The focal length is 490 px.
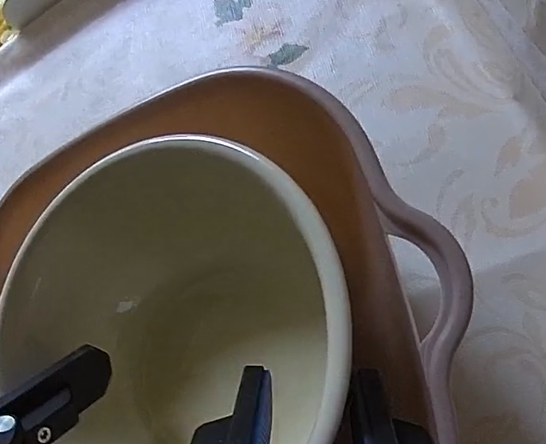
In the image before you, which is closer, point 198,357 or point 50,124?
point 198,357

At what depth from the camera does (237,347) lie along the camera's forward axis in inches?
5.79

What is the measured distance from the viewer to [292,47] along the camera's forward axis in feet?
0.68

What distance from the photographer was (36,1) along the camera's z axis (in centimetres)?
29.0

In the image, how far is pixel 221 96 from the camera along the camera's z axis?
0.14 meters

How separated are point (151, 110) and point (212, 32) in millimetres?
99

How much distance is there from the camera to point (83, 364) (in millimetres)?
123

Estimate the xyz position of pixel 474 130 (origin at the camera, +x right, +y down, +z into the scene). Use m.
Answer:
(0.072, -0.034, 0.163)

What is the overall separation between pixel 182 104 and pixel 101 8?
0.18 metres

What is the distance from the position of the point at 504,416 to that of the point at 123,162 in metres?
0.14

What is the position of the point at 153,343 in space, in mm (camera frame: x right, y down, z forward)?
(-40, 40, 155)

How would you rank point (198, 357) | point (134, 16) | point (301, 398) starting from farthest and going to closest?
point (134, 16) > point (198, 357) > point (301, 398)

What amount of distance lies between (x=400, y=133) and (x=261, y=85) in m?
0.07

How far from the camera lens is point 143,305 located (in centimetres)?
15.3

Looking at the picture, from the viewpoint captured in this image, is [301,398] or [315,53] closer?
[301,398]

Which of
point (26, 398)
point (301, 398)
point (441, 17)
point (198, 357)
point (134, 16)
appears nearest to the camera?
point (26, 398)

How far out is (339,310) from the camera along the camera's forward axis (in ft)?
0.30

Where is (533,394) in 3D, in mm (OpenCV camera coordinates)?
(80, 53, 129)

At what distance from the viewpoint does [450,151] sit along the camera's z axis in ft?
0.54

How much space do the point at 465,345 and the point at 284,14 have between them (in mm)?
163

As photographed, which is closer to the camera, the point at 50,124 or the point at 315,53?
the point at 315,53

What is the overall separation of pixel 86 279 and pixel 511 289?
13.4 cm

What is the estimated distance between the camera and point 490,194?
0.506ft
